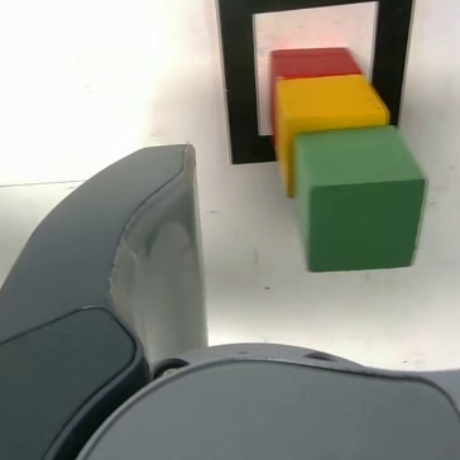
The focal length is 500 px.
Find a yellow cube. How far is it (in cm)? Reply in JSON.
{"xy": [324, 102], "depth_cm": 20.3}
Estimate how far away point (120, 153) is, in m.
0.301
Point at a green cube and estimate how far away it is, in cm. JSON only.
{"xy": [360, 185], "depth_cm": 16.5}
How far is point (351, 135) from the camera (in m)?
0.189
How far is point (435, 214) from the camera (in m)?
0.314
